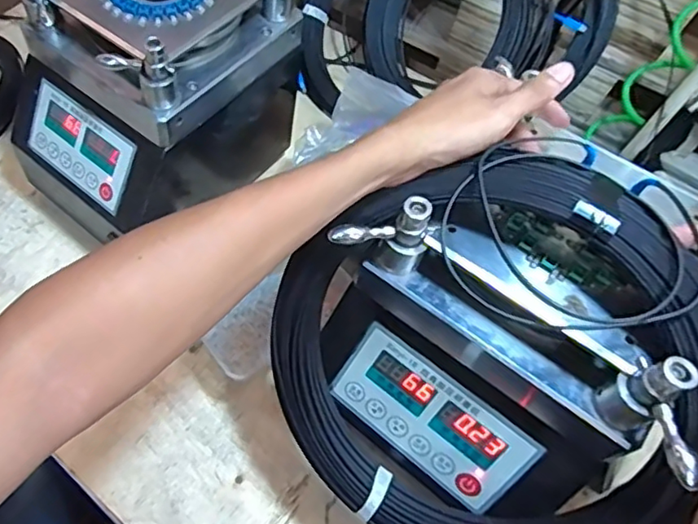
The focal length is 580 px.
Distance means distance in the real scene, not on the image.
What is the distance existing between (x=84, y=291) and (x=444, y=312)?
0.27 meters

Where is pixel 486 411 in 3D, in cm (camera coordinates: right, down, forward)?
(10.2, 11.5, 48.4)

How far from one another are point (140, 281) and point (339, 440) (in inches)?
10.50

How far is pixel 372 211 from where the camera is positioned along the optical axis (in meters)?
0.44

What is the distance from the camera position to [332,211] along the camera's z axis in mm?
382

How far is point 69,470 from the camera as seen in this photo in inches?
21.86

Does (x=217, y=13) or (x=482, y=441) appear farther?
(x=217, y=13)

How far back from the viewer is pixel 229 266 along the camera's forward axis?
32.8 cm

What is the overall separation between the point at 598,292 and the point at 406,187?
0.15m

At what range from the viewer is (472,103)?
0.42 meters

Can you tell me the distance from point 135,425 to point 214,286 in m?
0.34

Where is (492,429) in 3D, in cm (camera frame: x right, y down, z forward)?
(10.5, 12.8, 48.2)

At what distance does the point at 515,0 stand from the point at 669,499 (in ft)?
1.95

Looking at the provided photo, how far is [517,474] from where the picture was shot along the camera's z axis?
0.48 metres

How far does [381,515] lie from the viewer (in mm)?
481

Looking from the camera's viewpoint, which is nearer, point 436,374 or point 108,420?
point 436,374

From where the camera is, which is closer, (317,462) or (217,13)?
(317,462)

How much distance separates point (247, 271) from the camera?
340 mm

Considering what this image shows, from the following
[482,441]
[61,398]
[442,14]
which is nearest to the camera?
[61,398]

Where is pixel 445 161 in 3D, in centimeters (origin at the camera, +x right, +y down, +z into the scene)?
(6.4, -6.9, 41.7)

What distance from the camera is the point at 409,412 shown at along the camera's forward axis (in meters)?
0.51

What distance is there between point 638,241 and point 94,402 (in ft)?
1.10

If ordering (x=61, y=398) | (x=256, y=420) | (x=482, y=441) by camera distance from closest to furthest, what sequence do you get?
(x=61, y=398) < (x=482, y=441) < (x=256, y=420)
